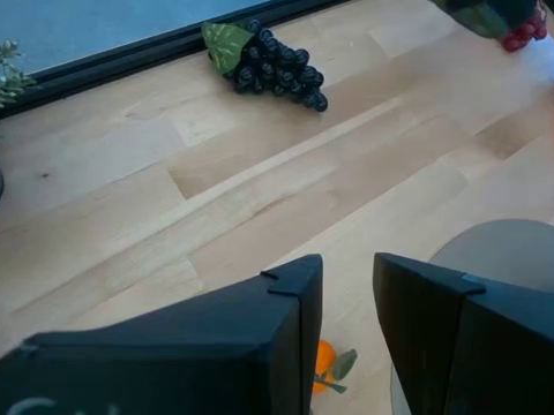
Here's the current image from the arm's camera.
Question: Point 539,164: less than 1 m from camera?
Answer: yes

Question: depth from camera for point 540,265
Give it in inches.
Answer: That's 16.1 in.

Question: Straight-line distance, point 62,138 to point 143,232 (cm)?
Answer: Roughly 11.5 cm.

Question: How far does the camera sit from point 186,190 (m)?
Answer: Close to 0.363 m.

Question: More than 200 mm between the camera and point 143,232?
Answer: yes

